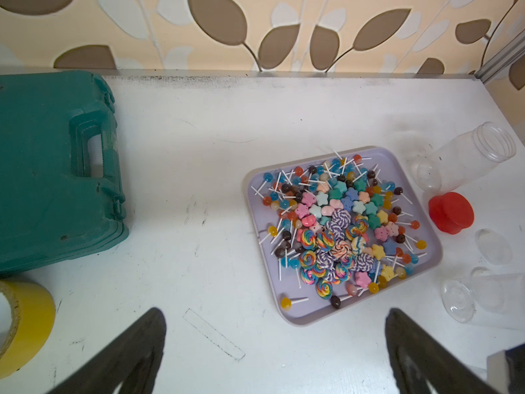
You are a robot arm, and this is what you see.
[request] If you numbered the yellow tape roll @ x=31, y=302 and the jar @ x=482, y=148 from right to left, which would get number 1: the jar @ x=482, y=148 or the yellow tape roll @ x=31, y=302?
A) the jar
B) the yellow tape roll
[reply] A
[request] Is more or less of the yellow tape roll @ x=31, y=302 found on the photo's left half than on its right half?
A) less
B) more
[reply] B
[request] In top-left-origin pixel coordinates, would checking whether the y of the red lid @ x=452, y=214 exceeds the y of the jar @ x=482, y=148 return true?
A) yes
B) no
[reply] A
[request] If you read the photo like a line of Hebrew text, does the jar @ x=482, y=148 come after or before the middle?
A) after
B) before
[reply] B
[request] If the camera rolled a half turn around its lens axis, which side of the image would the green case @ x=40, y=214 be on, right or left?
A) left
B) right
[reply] B
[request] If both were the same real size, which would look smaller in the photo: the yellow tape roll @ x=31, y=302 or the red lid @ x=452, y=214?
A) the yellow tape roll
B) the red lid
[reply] B
